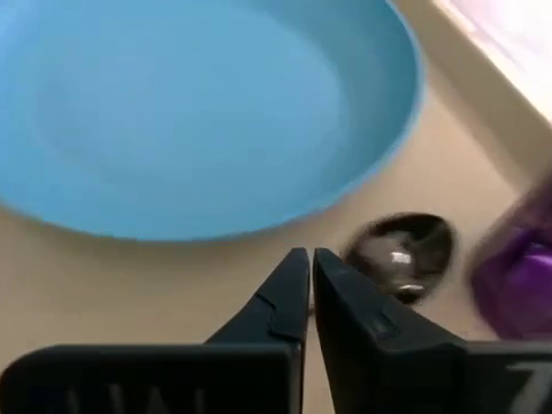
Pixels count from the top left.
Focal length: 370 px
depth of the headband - headband not visible
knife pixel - knife not found
